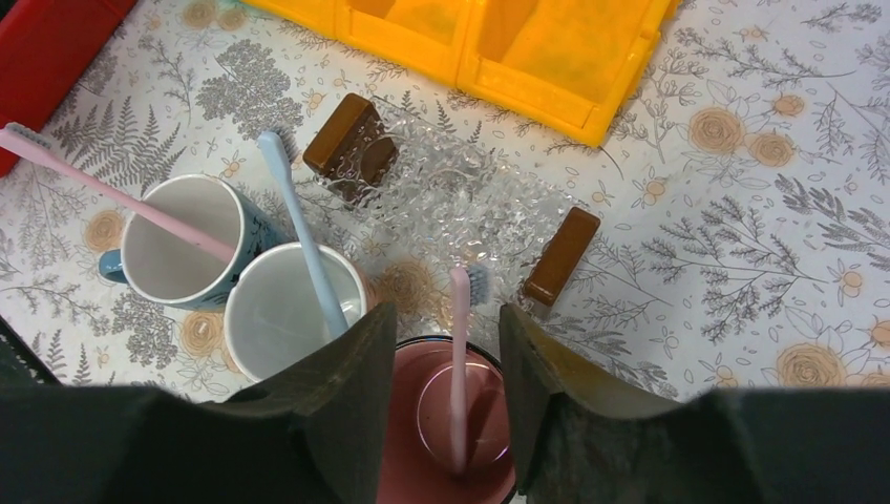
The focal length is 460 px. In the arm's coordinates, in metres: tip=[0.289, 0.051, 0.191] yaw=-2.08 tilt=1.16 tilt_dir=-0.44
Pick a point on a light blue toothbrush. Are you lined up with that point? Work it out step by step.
Light blue toothbrush: at (276, 149)
Spot straight below the gripper: (471, 335)
Offset right in the picture ≈ -0.081 m
Offset up in the picture ≈ 0.079 m
Picture right, in the arm's axes = (cos(yaw), sin(yaw)) = (cos(-2.08), sin(-2.08)) = (-0.487, -0.873)
Picture up, in the arm's axes = (-sin(yaw), cos(yaw)) = (0.873, -0.487)
Move = offset right × picture right + offset up × picture up = -0.081 × (-0.487, -0.873) + 0.079 × (0.873, -0.487) = (0.108, 0.032) m
Target = tip + move = (0.289, 0.051) + (0.108, 0.032) = (0.397, 0.083) m
Length of the move = √(0.108² + 0.032²) = 0.113 m
Lined up (within 0.02 m)? 0.113 ≥ 0.02, so no
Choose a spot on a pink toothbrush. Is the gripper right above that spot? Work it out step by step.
Pink toothbrush: at (23, 142)
Spot straight below the gripper: (471, 335)
Offset right in the picture ≈ -0.227 m
Offset up in the picture ≈ 0.100 m
Picture right, in the arm's axes = (cos(yaw), sin(yaw)) = (cos(-2.08), sin(-2.08)) = (-0.487, -0.873)
Picture up, in the arm's axes = (-sin(yaw), cos(yaw)) = (0.873, -0.487)
Move = offset right × picture right + offset up × picture up = -0.227 × (-0.487, -0.873) + 0.100 × (0.873, -0.487) = (0.198, 0.149) m
Target = tip + move = (0.289, 0.051) + (0.198, 0.149) = (0.487, 0.200) m
Length of the move = √(0.198² + 0.149²) = 0.248 m
Lined up (within 0.02 m)? 0.248 ≥ 0.02, so no
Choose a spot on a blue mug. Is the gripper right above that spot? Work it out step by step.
Blue mug: at (171, 272)
Spot straight below the gripper: (471, 335)
Offset right in the picture ≈ -0.197 m
Offset up in the picture ≈ 0.048 m
Picture right, in the arm's axes = (cos(yaw), sin(yaw)) = (cos(-2.08), sin(-2.08)) = (-0.487, -0.873)
Picture up, in the arm's axes = (-sin(yaw), cos(yaw)) = (0.873, -0.487)
Move = offset right × picture right + offset up × picture up = -0.197 × (-0.487, -0.873) + 0.048 × (0.873, -0.487) = (0.138, 0.149) m
Target = tip + move = (0.289, 0.051) + (0.138, 0.149) = (0.427, 0.200) m
Length of the move = √(0.138² + 0.149²) = 0.203 m
Lined up (within 0.02 m)? 0.203 ≥ 0.02, so no
